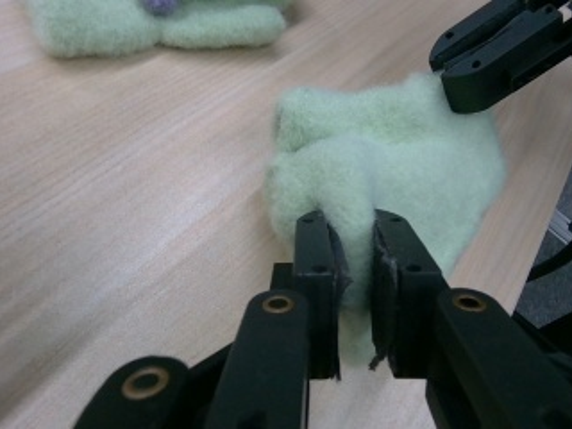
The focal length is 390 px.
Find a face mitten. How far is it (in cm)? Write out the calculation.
Position in the image: (83, 27)
Endpoints: (34, 28), (283, 28)
Span in the image = 283 − 34 = 249 px
Real span ≈ 8.9 cm
Distance = focal length × real span ÷ span in the image = 390 × 8.9 ÷ 249 = 13.9 cm
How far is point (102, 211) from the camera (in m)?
0.118
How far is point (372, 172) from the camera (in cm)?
11.3
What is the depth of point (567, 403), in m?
0.047
